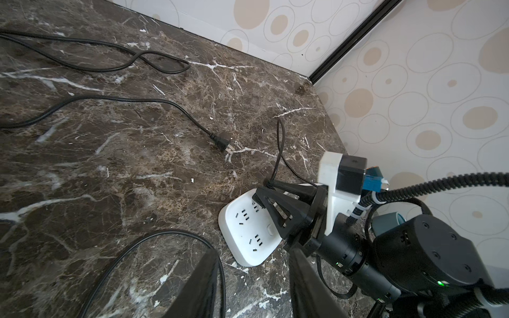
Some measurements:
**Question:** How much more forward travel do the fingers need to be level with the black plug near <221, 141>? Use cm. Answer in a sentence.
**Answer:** The remaining forward travel before the fingers are even with the black plug near <221, 141> is 24.8 centimetres.

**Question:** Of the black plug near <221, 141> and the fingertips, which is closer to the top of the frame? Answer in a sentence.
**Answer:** The black plug near <221, 141> is nearer the top of the frame than the fingertips.

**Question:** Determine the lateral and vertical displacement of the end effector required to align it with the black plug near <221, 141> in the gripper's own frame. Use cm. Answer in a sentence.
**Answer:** To line the gripper up with the black plug near <221, 141> in its own frame, it should move 5.7 centimetres left and 3.6 centimetres down.

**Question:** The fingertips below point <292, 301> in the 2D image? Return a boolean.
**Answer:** False.

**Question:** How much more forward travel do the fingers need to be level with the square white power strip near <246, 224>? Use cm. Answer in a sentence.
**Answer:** The remaining forward travel before the fingers are even with the square white power strip near <246, 224> is 14.5 centimetres.

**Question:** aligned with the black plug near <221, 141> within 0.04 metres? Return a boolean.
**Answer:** False

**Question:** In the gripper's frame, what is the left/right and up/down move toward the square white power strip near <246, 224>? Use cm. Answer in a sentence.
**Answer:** The alignment correction needed for the square white power strip near <246, 224> in the gripper's frame is 0.9 centimetres left and 12.6 centimetres down.

